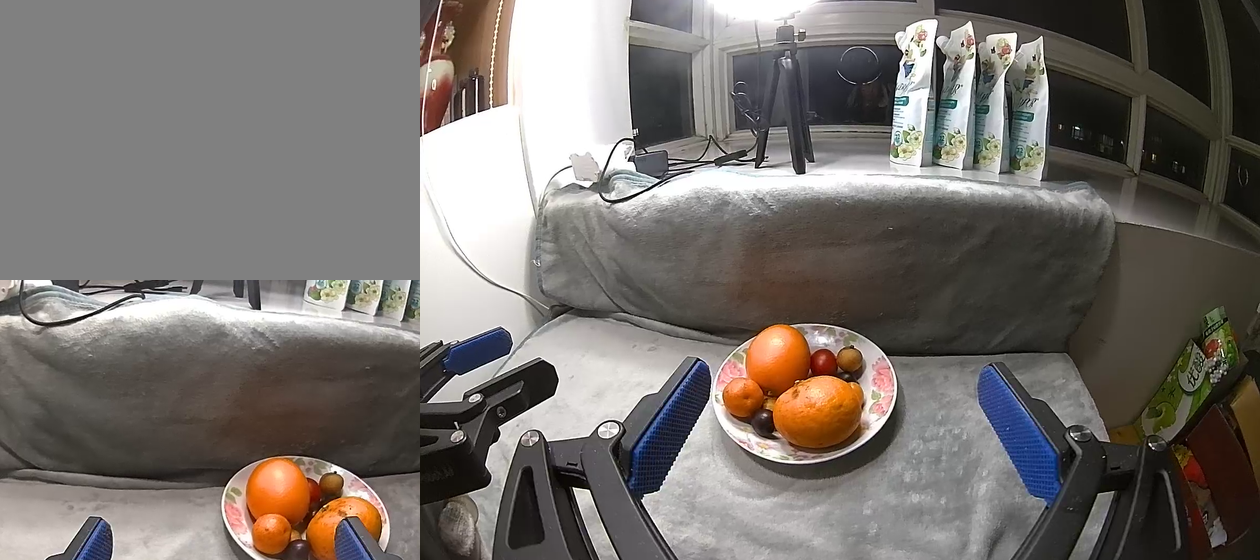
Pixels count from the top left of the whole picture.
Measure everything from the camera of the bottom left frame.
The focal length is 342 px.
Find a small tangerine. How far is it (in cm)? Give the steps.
Position in the image: (271, 534)
Endpoints: (261, 553), (279, 514)
Span in pixels = √((279 - 261)² + (553 - 514)²) = 43 px
Actual span ≈ 3.8 cm
Depth = focal length · actual span / span in pixels = 342 · 3.8 / 43 = 30.2 cm
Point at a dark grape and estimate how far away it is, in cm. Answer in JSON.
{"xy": [297, 552], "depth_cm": 28.7}
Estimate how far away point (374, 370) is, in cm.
36.4
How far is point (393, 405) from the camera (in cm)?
39.4
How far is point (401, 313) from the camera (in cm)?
50.9
